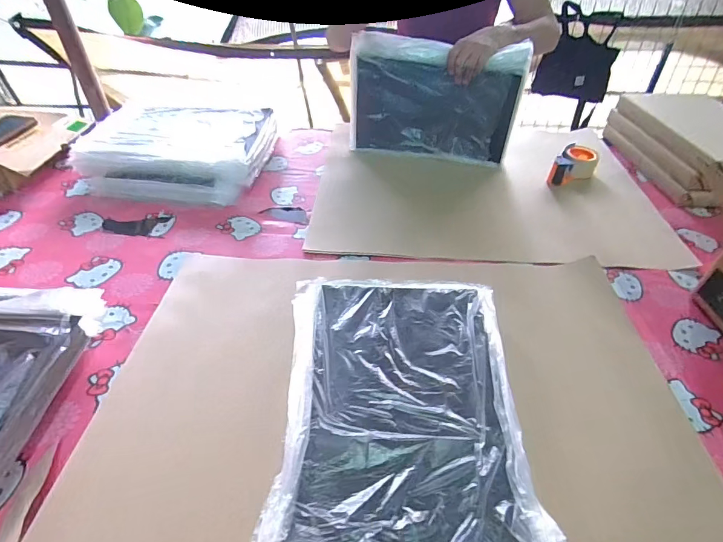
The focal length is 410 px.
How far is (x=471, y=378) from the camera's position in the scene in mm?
541

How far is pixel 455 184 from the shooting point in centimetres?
102.9

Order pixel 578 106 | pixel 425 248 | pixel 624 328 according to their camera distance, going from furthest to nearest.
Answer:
1. pixel 578 106
2. pixel 425 248
3. pixel 624 328

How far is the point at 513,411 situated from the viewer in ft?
1.66

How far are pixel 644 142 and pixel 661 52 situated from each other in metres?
0.94

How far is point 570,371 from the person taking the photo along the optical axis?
614 mm

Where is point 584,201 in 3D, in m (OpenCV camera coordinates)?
(0.527, -0.165, 0.960)

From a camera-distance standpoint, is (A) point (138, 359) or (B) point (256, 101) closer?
(A) point (138, 359)

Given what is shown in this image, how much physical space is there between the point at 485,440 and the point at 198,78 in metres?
1.83

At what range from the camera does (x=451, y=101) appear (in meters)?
1.01

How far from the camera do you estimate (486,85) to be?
0.97 meters

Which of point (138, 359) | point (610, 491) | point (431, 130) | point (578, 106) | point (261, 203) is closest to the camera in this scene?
point (610, 491)

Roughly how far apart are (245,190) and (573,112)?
55.82 inches

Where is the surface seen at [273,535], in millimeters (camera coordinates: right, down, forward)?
(-85, 257, 403)

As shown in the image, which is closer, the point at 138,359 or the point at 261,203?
the point at 138,359

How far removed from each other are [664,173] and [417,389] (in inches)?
36.77

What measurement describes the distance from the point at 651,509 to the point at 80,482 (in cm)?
64.3

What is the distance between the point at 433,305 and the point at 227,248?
425 mm

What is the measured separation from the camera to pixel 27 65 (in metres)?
1.88

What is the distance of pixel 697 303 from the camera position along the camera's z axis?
722mm

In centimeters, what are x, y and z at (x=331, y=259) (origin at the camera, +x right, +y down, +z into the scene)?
(-5.6, -2.3, 80.1)

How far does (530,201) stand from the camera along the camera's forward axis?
971mm

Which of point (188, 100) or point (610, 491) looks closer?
point (610, 491)
